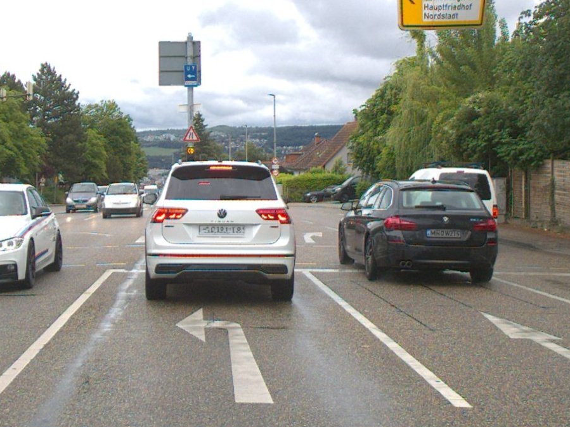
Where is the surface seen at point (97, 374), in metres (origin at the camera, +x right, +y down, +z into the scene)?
(-1.40, 1.15, 7.65)

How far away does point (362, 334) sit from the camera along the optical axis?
9765 mm

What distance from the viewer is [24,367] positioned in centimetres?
800

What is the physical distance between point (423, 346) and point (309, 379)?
2.00 m

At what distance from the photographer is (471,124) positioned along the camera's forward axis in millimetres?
33773

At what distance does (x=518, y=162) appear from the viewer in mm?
31624

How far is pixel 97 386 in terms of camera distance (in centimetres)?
711

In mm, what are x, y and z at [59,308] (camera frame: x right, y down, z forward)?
(-2586, 1040, 11631)

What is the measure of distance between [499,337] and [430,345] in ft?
2.89

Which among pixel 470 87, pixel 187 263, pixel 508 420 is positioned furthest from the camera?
pixel 470 87

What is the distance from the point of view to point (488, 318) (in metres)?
11.2

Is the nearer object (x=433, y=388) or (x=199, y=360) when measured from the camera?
(x=433, y=388)

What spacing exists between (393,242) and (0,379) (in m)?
7.72

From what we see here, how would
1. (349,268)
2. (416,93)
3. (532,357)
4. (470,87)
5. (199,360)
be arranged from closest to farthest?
1. (199,360)
2. (532,357)
3. (349,268)
4. (470,87)
5. (416,93)

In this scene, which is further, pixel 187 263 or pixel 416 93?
pixel 416 93

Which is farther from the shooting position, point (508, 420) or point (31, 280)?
point (31, 280)

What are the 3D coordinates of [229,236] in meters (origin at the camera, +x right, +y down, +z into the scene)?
(-0.63, 0.25, 11.66)

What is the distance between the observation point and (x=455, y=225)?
1429cm

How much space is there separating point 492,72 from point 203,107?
16.0 metres

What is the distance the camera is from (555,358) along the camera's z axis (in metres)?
8.86

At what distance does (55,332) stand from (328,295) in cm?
428

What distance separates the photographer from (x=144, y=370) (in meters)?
7.85

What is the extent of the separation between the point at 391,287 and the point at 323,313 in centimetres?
315
